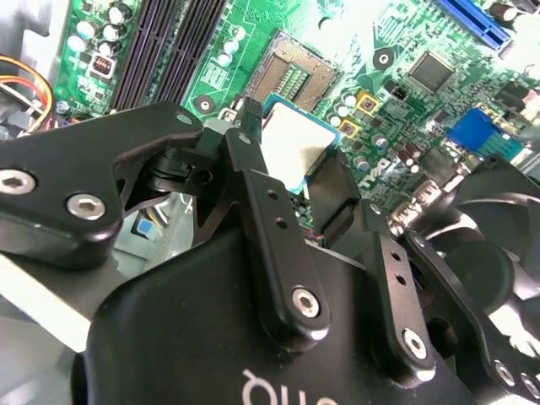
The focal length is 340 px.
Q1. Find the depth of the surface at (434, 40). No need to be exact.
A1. 18 cm.

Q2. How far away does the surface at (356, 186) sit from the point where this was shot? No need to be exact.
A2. 14 cm.

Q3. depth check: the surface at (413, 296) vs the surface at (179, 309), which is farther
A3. The surface at (413, 296).

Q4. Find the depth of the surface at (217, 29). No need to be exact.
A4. 18 cm.

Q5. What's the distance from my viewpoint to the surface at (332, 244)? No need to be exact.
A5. 13 cm.

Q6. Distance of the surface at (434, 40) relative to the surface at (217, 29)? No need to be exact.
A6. 12 cm.

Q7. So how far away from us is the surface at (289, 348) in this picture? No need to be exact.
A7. 6 cm.

